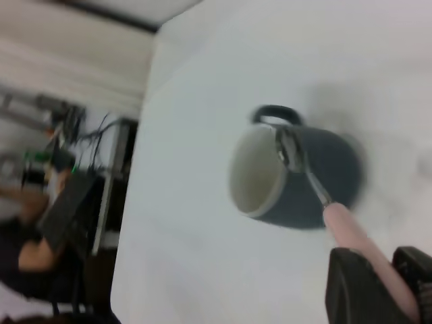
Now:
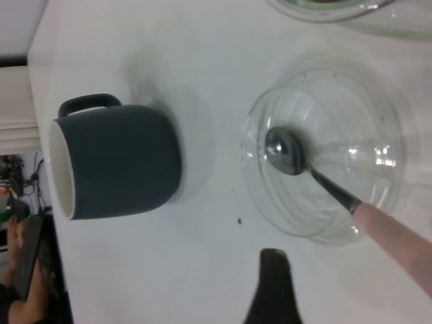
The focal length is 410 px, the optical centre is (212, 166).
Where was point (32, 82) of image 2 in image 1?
[155, 54]
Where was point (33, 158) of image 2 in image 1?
[103, 116]
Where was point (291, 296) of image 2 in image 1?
on the gripper
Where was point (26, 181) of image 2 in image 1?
[84, 134]
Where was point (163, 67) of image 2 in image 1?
[375, 107]
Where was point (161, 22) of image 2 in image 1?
[392, 67]
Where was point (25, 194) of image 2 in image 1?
[77, 146]
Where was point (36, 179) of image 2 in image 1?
[99, 137]
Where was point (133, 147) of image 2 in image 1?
[334, 175]
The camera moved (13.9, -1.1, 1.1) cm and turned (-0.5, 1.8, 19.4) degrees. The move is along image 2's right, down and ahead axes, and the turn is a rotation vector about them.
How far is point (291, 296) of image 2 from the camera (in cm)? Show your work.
In image 1: it moves with the camera, so can't triangulate
Depth by eye ~ 9.7 cm
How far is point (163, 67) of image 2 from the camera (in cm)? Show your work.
In image 1: (375, 107)
Lens distortion: small
Corrected for the turn = (375, 107) rotated by (0.5, -1.8, -19.4) degrees = (332, 56)
Shift in x = 332 - 163 = 169 px
Pixels from centre = 332 - 212 = 120 px
Depth = (focal length * move right - pixels from centre * move ahead) / shift = (410 * 13.9 - 120 * 1.1) / 169 = (5699 - 132) / 169 = 5567 / 169 = 32.9 cm
